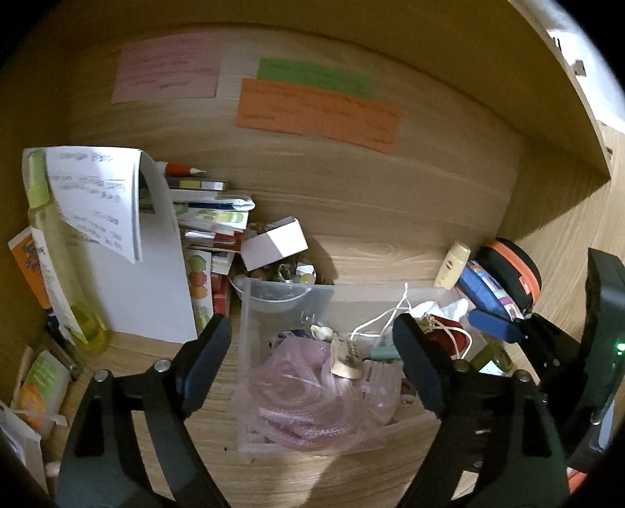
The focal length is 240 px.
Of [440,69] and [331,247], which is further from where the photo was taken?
[331,247]

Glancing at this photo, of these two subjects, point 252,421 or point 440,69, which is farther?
point 440,69

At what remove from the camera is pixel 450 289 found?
1.281 ft

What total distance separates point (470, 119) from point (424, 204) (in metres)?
0.171

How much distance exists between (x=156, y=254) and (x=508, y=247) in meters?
0.521

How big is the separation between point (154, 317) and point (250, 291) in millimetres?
111

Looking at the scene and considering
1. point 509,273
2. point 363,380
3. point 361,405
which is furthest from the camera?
point 509,273

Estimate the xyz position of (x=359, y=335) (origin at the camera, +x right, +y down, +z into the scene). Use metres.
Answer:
(0.061, 0.107, 0.294)

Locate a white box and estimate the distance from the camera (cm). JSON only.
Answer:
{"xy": [273, 242], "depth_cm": 25.4}

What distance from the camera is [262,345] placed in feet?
0.829

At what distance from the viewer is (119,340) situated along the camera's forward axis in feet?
0.653

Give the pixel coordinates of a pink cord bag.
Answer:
[308, 399]

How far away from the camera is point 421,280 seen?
43.1 cm

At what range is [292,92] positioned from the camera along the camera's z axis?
235 millimetres

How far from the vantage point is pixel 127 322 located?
20.5 centimetres

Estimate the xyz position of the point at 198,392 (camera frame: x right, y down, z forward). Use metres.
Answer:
(-0.042, 0.051, 0.070)

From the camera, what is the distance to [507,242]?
1.132ft

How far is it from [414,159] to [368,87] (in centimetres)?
12.3

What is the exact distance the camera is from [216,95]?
219mm

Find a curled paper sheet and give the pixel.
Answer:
(101, 195)

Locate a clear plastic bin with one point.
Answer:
[351, 297]

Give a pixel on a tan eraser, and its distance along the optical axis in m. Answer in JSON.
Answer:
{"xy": [345, 362], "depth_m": 0.162}
